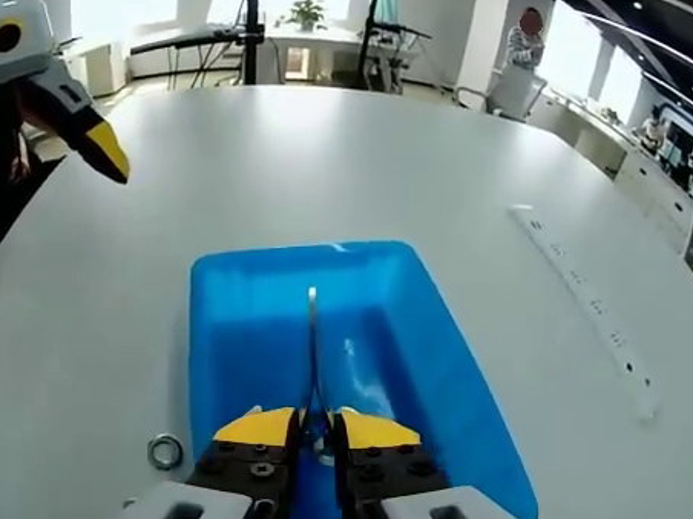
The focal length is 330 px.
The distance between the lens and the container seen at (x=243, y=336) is 0.18 m.
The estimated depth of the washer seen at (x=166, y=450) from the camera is 0.12 m.
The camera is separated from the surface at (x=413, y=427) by 0.15 m.
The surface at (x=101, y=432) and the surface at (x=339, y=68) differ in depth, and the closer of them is the surface at (x=101, y=432).
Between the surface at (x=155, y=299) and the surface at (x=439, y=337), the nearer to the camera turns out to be the surface at (x=439, y=337).
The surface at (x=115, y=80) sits 2.76 m from the camera.
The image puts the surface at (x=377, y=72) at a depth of 2.03 m.
